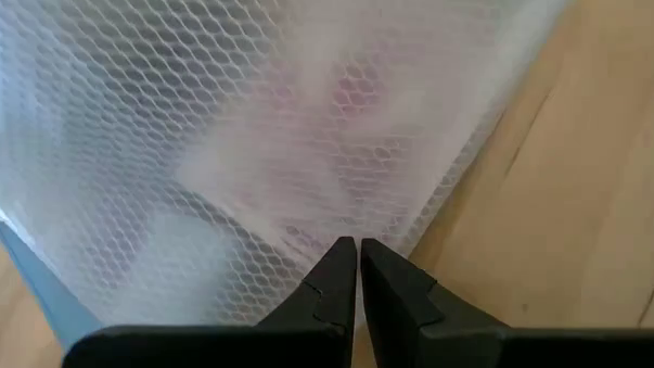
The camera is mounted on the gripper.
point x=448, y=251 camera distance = 13.0 cm.
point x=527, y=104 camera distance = 13.7 cm.
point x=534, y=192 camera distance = 12.9 cm.
